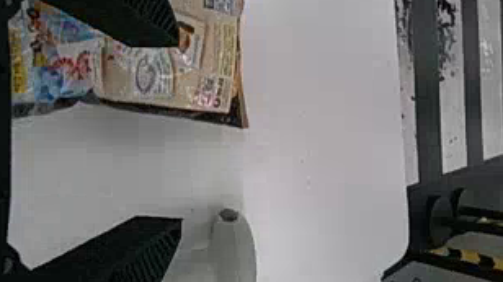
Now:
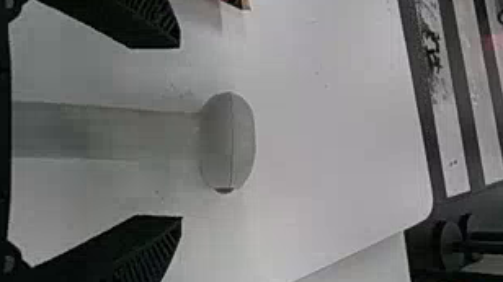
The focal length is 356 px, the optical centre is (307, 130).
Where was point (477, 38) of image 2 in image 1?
[497, 7]
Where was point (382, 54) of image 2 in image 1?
[377, 114]
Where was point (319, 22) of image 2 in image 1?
[316, 102]
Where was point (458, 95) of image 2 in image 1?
[467, 70]
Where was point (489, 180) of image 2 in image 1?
[487, 155]
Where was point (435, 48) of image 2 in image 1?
[450, 21]
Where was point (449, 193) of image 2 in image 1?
[446, 169]
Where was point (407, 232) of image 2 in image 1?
hidden
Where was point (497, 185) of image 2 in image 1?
[494, 160]
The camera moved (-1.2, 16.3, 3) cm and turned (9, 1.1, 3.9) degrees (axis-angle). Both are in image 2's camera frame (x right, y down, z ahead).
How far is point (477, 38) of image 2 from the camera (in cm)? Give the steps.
Match in image 1: (497, 7)
Lens distortion: small
Corrected for the turn = (497, 7) rotated by (-9, -1.1, -3.9) degrees = (474, 56)
Disparity in y = 56 - 38 = 18 px
Pixels from centre = 56 - 130 = -74 px
Depth = (focal length * move down - pixels from centre * move ahead) / disparity = (356 * 16.3 - (-74) * 3) / 18 = (5802.8 - (-222)) / 18 = 6024.8 / 18 = 334.7 cm
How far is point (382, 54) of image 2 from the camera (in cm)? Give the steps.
Match in image 1: (377, 114)
Lens distortion: small
Corrected for the turn = (377, 114) rotated by (-9, -1.1, -3.9) degrees = (371, 165)
Disparity in y = 165 - 54 = 111 px
Pixels from centre = 165 - 130 = 35 px
Depth = (focal length * move down - pixels from centre * move ahead) / disparity = (356 * 16.3 - 35 * 3) / 111 = (5802.8 - 105) / 111 = 5697.8 / 111 = 51.3 cm
